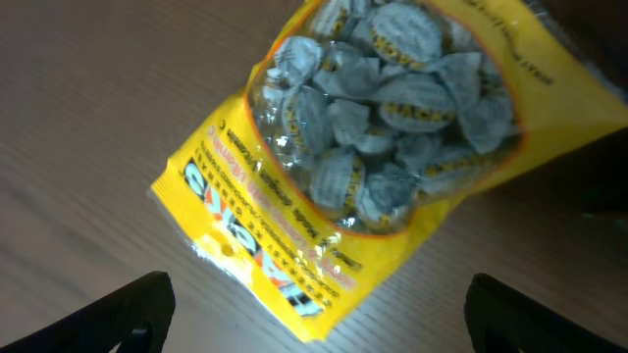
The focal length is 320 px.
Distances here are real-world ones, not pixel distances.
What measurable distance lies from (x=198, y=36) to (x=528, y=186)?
0.160 metres

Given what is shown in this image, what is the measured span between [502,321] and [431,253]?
0.213ft

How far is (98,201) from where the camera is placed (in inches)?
7.60

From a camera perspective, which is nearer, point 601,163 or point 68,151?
point 601,163

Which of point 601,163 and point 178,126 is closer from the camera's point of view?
point 601,163

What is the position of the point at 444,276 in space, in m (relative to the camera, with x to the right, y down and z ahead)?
(0.057, 0.044, 0.142)

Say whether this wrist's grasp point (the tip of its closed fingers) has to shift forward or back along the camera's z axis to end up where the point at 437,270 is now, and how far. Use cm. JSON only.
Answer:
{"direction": "forward", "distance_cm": 4.7}

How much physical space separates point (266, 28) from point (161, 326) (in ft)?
0.402

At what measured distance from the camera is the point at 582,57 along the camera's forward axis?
0.359 ft

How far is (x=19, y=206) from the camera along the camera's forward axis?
0.215 metres

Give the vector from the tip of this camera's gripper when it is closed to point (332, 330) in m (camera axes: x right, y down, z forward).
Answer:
(0.009, 0.045, 0.068)

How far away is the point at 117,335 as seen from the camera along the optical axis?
7.1 cm

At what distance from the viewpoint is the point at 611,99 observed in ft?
0.349

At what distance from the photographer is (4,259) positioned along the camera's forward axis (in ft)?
0.761

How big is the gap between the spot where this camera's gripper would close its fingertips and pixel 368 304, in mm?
71

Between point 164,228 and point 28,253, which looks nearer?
point 164,228

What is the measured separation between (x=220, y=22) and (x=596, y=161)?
0.542 feet

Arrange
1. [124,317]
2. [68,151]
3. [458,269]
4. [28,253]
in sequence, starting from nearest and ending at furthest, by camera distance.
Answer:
1. [124,317]
2. [458,269]
3. [68,151]
4. [28,253]

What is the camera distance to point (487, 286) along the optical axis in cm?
8.4

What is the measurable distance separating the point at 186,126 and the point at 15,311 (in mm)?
221

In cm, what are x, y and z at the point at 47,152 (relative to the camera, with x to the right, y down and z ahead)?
(-16.9, -1.5, 19.7)

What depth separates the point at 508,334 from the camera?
0.075m

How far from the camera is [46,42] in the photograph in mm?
180

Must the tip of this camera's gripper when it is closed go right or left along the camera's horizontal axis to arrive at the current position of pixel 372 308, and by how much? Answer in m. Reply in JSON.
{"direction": "right", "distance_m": 0.028}

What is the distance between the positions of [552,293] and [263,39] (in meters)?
0.165

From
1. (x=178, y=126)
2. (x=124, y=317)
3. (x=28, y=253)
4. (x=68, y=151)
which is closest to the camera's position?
(x=124, y=317)

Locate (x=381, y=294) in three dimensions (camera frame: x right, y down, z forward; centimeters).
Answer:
(3.1, 5.6, 15.2)
